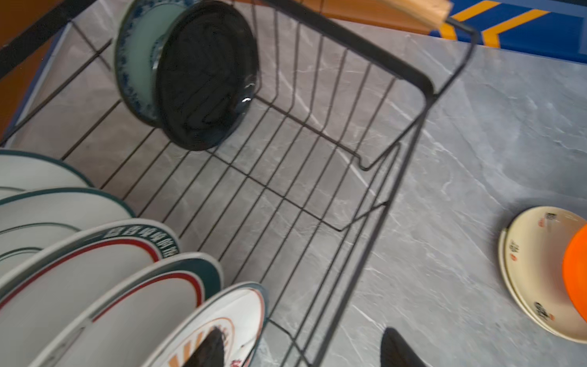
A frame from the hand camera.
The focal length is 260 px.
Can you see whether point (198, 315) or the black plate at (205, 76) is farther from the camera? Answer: The black plate at (205, 76)
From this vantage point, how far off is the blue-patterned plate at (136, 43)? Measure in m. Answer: 0.277 metres
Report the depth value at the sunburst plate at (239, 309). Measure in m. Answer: 0.225 metres
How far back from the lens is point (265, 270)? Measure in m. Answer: 0.316 metres
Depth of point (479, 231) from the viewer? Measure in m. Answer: 0.348 metres
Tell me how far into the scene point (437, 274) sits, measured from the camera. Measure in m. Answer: 0.326 metres
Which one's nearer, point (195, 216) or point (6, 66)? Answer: Point (6, 66)
